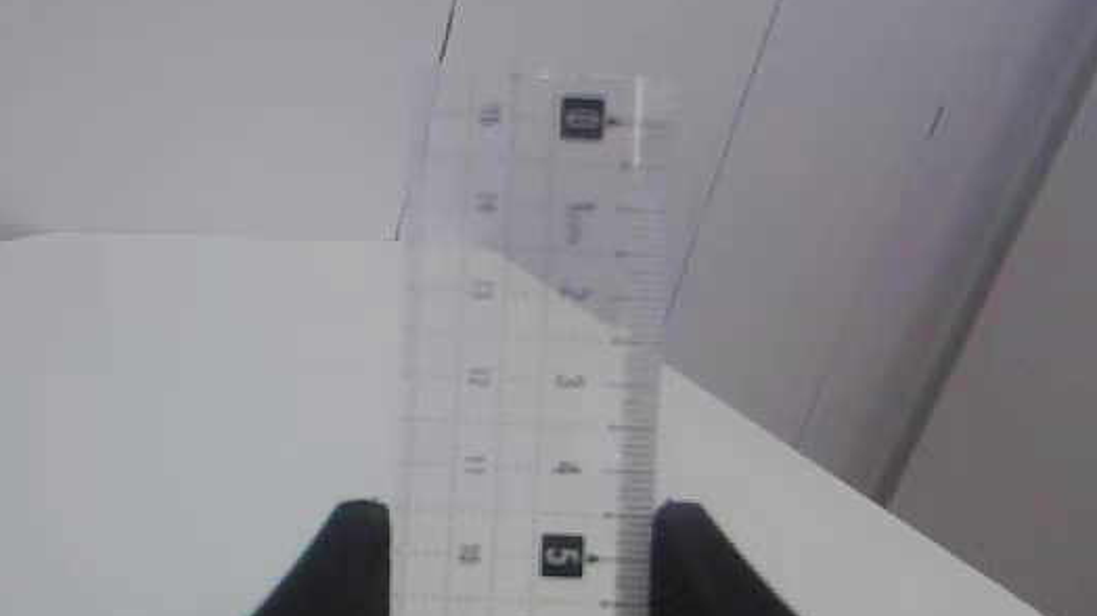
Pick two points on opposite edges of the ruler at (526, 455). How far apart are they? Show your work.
Real size ≈ 2.8 cm
Endpoints: (403, 450), (652, 462)
Size in the image = sqrt((652 - 403)^2 + (462 - 450)^2) = 249 px
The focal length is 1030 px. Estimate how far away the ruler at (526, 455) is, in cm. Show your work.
Distance from the camera = focal length * real size / size in the image = 1030 * 2.8 / 249 = 11.6 cm
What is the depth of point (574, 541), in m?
0.117
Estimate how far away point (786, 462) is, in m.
0.703
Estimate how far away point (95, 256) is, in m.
0.723
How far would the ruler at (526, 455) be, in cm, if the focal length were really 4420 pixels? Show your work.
Distance from the camera = focal length * real size / size in the image = 4420 * 2.8 / 249 = 49.7 cm
